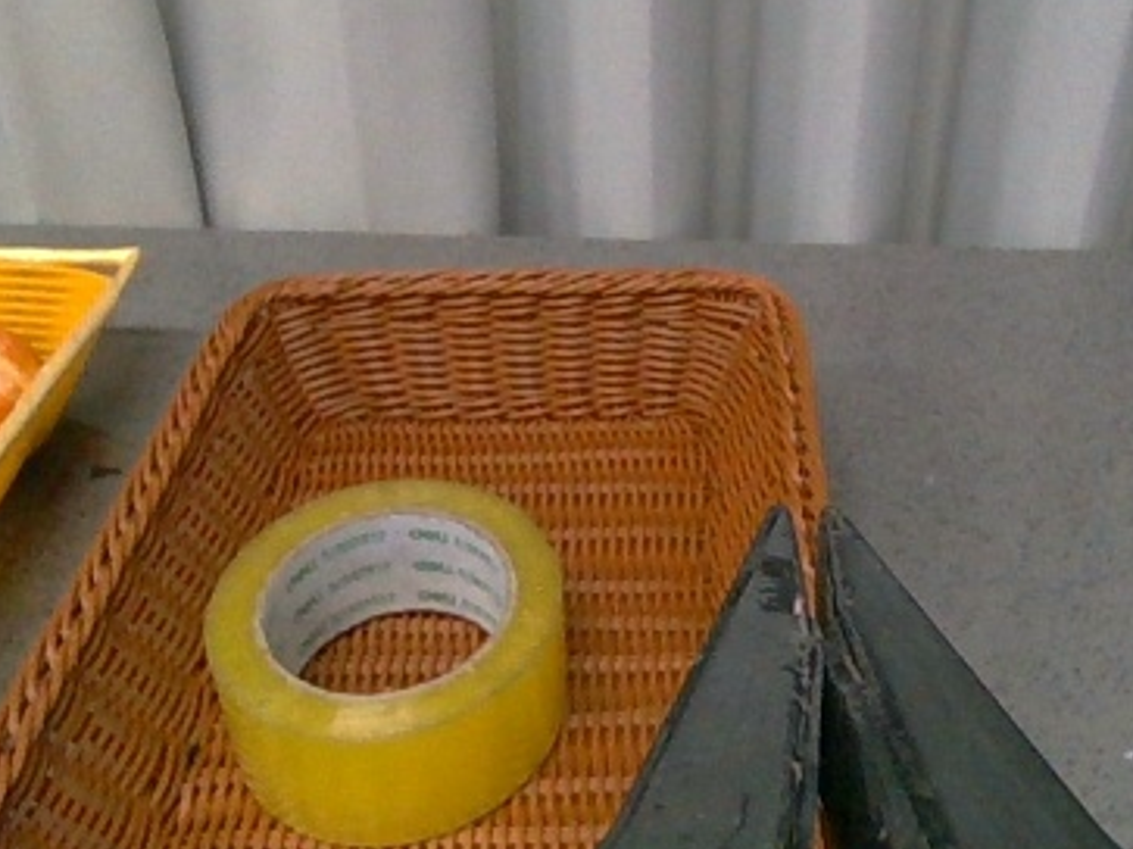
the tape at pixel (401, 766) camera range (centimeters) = 35.1
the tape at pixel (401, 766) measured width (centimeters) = 10.5
